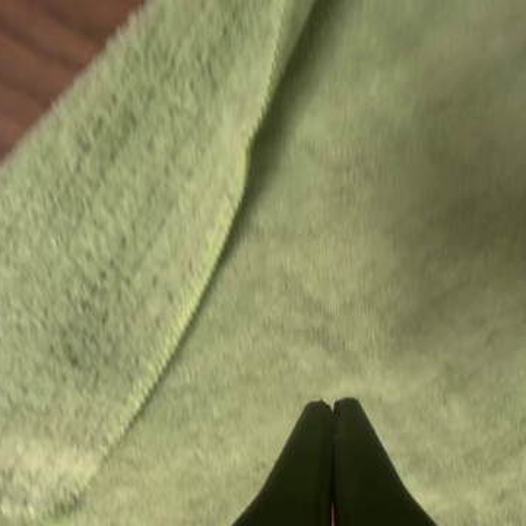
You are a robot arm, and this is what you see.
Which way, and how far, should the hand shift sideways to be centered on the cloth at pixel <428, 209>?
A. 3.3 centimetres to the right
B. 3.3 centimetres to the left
A. 3.3 centimetres to the right
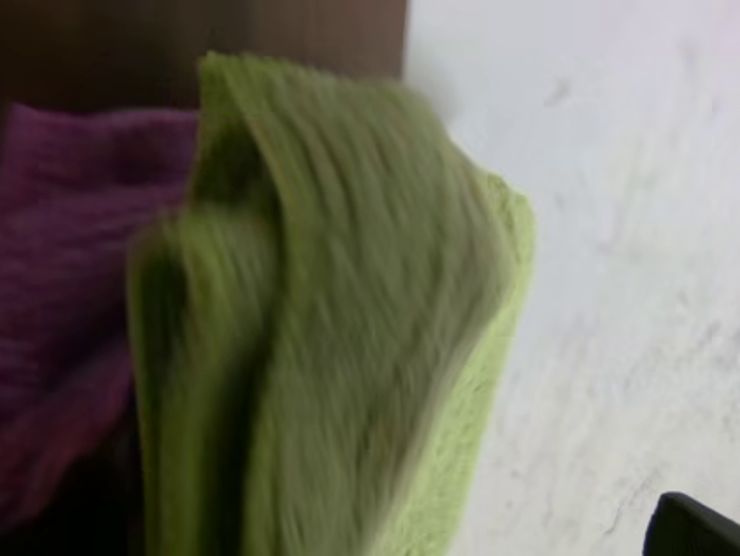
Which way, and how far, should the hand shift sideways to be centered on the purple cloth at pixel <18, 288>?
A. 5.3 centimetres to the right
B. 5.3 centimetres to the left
B. 5.3 centimetres to the left
